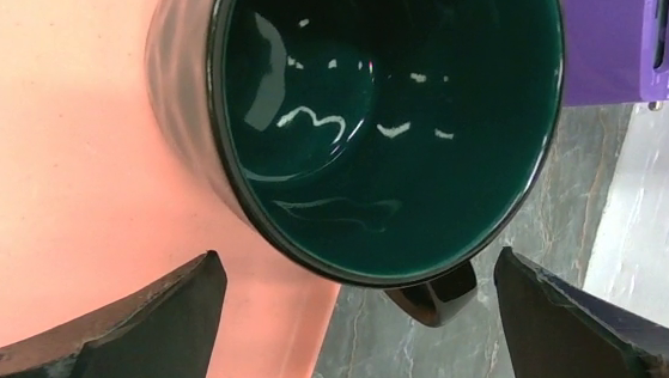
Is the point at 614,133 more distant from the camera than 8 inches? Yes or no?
yes
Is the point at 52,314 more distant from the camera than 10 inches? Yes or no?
no
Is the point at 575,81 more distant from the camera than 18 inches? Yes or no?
no
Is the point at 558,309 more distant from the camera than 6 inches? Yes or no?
no
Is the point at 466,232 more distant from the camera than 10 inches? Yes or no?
no
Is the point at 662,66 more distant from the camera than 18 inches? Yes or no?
no
